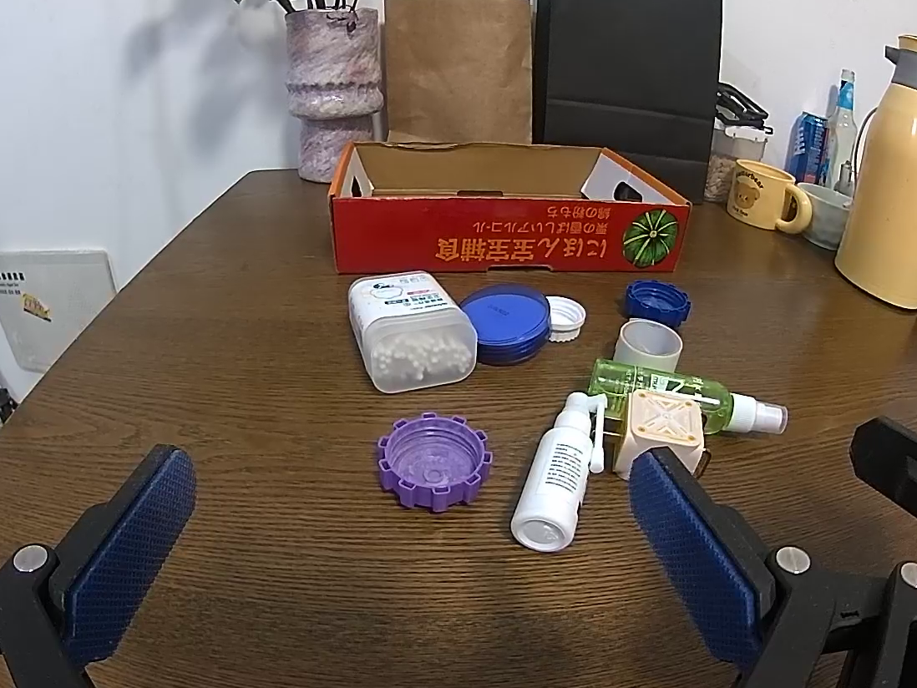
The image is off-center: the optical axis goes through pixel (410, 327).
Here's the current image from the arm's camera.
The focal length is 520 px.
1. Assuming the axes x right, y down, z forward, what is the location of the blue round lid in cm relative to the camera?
(6.1, 1.7, 32.5)
